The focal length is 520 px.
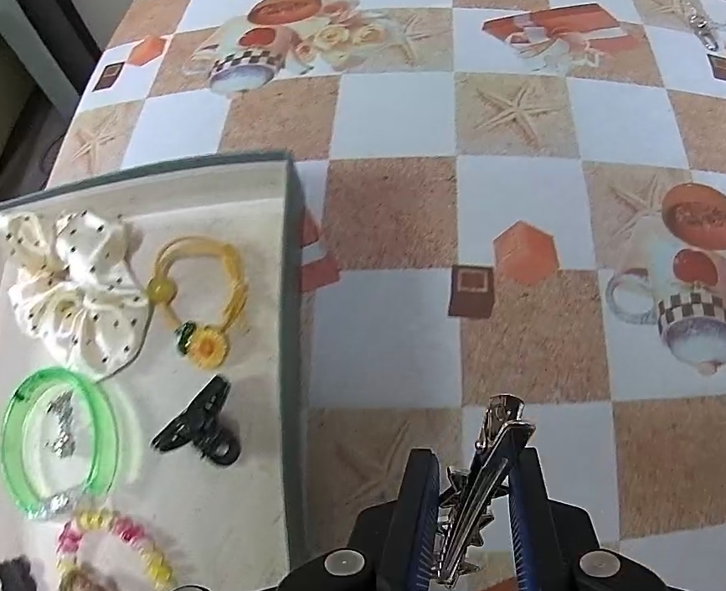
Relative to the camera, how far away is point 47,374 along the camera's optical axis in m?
0.23

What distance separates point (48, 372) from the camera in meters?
0.23

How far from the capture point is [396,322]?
0.23 metres

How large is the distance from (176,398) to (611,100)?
283mm

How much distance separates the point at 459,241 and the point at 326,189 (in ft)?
0.24

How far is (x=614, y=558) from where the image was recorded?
2.73 inches

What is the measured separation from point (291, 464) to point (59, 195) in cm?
19.4

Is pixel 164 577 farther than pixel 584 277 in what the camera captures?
No

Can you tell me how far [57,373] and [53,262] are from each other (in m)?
0.06

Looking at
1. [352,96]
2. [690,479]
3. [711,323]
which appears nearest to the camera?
[690,479]

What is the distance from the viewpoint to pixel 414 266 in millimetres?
239

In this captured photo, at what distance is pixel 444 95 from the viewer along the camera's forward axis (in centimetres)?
27.4

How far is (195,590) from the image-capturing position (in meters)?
0.07

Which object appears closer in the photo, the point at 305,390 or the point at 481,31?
the point at 305,390

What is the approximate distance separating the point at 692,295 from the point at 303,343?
0.619 ft

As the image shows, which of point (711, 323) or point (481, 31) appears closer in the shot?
point (711, 323)

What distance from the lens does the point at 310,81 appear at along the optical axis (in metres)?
0.29

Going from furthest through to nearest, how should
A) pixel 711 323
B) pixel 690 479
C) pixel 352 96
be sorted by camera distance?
pixel 352 96 → pixel 711 323 → pixel 690 479

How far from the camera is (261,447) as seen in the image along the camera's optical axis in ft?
0.70

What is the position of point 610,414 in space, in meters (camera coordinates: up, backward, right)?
(-0.052, -0.202, 0.106)

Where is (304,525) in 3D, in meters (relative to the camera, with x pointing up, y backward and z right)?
(-0.095, -0.203, -0.028)

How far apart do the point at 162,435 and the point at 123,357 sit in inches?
1.86

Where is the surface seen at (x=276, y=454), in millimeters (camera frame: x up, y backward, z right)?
(-66, -212, -39)
